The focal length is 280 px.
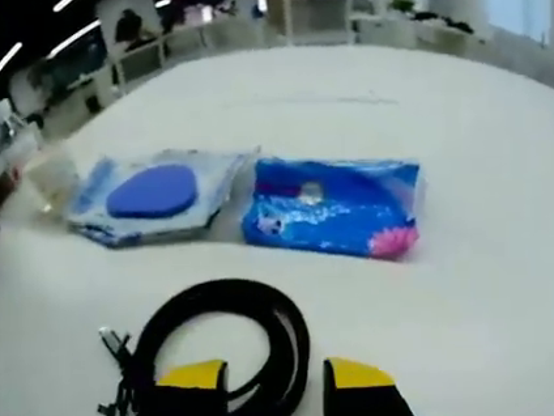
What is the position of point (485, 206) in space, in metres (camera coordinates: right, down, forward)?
(0.189, -0.008, 0.200)

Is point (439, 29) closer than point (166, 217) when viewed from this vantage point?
No

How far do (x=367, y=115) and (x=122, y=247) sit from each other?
33.3 centimetres

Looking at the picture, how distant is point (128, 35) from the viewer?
177.9cm

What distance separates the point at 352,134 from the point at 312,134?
0.046 metres

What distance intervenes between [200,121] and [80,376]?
378mm

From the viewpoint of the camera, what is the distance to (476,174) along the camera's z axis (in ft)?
0.768

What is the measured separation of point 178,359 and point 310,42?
201.9cm

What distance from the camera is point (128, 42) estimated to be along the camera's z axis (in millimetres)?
1814

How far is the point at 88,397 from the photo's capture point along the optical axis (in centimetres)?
11.6

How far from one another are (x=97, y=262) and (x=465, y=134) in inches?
17.65

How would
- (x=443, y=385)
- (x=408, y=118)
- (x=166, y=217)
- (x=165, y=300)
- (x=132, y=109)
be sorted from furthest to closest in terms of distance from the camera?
(x=132, y=109), (x=408, y=118), (x=166, y=217), (x=165, y=300), (x=443, y=385)

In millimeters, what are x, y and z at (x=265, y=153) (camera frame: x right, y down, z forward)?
(-12, -60, 300)

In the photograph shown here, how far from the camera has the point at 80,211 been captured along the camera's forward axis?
252 millimetres

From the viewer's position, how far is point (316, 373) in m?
0.126

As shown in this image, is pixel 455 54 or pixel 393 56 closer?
pixel 393 56

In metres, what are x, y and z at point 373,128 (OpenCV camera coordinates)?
(0.117, -0.099, 0.318)

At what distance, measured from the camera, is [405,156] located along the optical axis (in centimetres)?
26.7

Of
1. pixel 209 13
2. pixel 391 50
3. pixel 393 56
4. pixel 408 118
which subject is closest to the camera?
pixel 408 118

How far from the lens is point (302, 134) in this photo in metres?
0.325

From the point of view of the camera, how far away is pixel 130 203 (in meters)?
0.248

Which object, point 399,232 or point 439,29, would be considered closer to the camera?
point 399,232

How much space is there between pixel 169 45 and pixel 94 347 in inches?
112.80
